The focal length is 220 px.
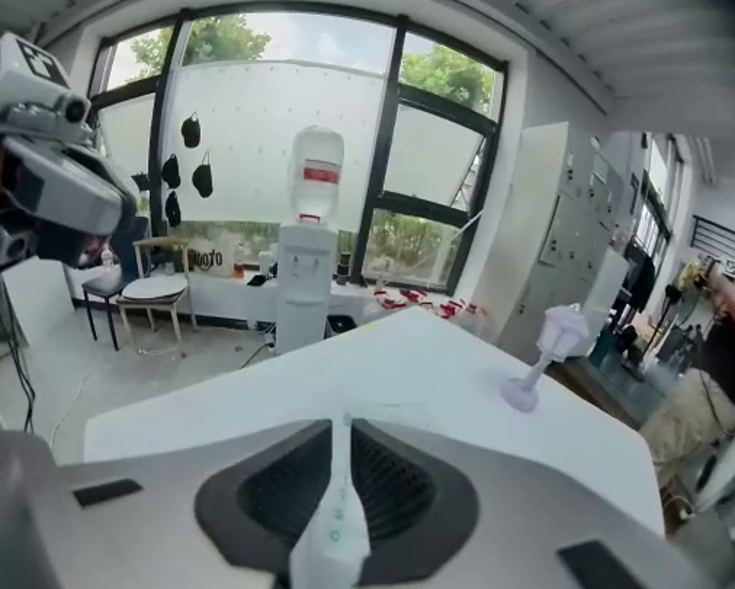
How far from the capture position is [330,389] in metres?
0.286

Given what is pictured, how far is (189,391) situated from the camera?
8.29 inches

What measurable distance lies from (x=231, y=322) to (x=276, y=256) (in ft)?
1.984

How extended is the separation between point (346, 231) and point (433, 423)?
1597mm

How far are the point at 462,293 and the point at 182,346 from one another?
216.9 centimetres

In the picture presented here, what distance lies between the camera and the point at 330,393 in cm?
27.9

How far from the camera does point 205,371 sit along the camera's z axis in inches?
40.96

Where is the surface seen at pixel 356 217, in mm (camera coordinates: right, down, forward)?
(-77, -598, 1659)

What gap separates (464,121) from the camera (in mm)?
1470

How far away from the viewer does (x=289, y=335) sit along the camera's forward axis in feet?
4.192

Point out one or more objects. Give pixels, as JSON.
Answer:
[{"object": "pack", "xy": [330, 553]}]

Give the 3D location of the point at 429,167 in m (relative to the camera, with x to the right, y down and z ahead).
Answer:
(0.506, -1.006, 1.626)

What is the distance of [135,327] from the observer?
1117 millimetres

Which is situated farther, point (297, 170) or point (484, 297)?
point (484, 297)

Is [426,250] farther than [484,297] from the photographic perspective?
Yes

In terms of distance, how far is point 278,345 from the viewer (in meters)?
1.310

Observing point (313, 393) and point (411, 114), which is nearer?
point (313, 393)

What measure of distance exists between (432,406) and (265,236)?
168.7 centimetres
